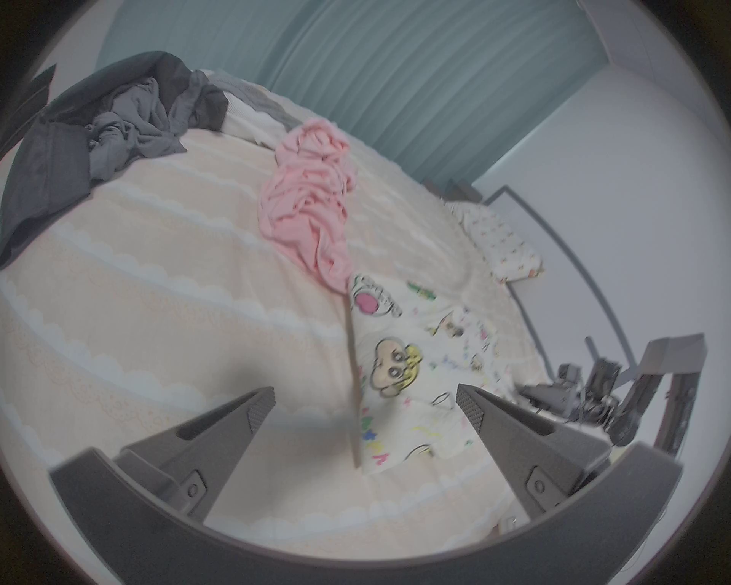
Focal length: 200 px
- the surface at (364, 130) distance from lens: 1068 mm
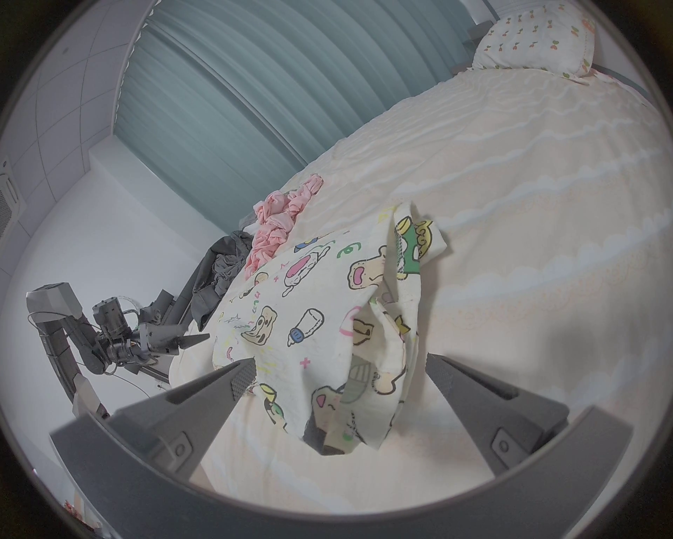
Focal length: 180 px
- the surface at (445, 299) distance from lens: 116 mm
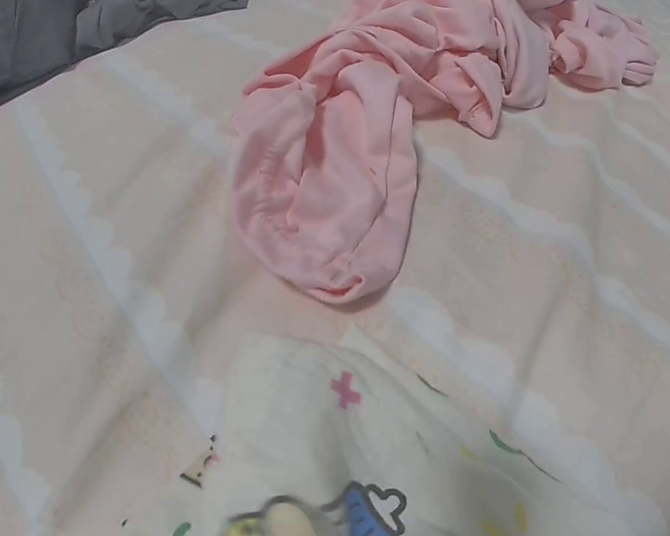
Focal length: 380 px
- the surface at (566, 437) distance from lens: 105 mm
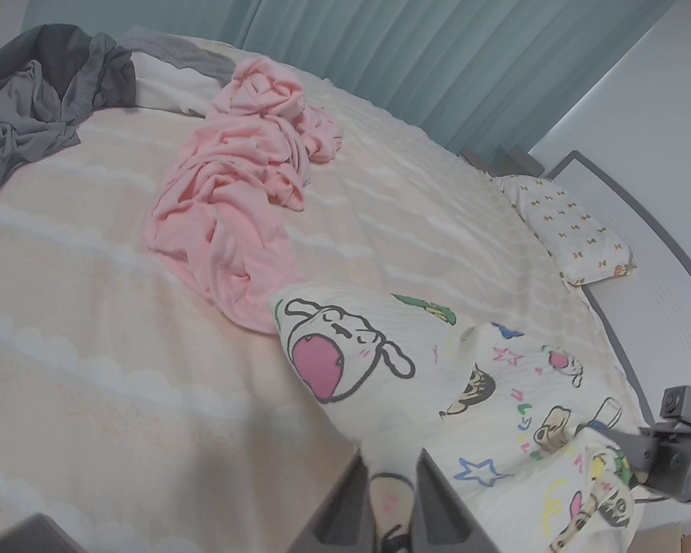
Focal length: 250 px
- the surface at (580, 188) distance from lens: 905 mm
